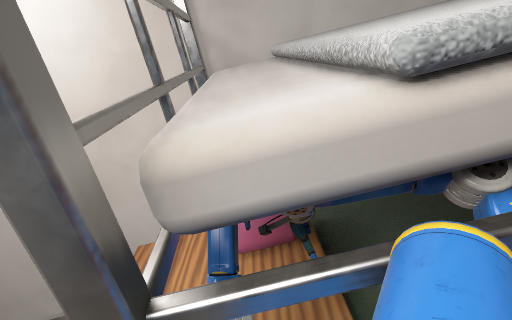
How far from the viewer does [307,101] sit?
1.317ft

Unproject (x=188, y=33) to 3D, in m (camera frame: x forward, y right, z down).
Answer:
(1.619, -0.357, -0.669)

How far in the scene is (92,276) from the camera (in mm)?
319

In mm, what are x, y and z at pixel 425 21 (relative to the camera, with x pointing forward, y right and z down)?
(371, 206, -168)

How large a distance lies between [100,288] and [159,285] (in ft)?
0.45

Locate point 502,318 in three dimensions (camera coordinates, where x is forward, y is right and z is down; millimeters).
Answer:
(214, 172, 111)

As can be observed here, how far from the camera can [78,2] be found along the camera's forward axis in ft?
5.43

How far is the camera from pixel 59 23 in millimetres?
1684

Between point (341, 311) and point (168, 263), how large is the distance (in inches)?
27.16

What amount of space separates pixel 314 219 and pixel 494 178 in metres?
1.29

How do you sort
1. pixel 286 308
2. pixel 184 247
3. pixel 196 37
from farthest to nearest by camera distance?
pixel 196 37 > pixel 184 247 > pixel 286 308

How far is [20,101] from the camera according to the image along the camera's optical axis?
26.1cm

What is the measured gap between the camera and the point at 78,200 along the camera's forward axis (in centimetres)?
30.3

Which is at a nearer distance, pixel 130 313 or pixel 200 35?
pixel 130 313

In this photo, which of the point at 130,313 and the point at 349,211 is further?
the point at 349,211

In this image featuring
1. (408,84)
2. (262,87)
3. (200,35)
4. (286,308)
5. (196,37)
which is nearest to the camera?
(408,84)

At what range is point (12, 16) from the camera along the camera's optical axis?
274mm

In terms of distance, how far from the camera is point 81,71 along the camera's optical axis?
177.5 cm

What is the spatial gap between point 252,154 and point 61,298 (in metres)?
0.26

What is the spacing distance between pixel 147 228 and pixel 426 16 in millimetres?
2083

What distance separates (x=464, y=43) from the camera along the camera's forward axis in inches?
13.61

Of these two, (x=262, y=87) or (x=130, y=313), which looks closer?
(x=130, y=313)

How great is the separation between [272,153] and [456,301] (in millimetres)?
228
